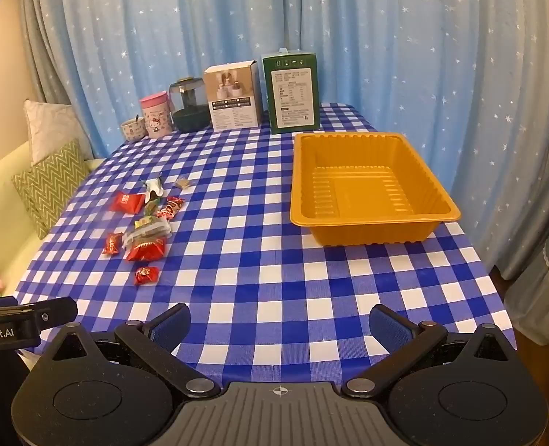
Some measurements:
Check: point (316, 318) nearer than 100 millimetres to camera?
Nope
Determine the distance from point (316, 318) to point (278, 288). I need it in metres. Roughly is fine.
Close to 0.06 metres.
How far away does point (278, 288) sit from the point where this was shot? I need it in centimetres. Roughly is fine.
The depth is 32 centimetres.
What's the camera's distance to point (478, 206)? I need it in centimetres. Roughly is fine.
Around 93 centimetres.
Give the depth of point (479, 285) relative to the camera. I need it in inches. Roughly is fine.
I'd say 11 inches.
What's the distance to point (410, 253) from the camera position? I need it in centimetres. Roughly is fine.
Estimated at 33 centimetres.
